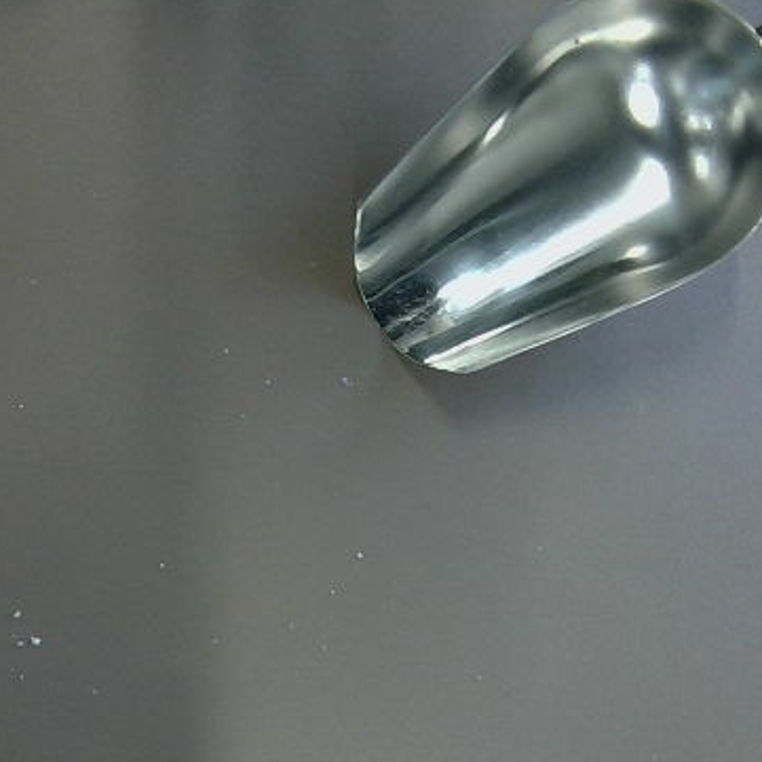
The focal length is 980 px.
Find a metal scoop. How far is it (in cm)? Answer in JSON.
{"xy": [613, 157], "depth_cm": 32.8}
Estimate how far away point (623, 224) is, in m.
0.329
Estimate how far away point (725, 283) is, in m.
0.358
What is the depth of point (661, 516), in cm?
35.6
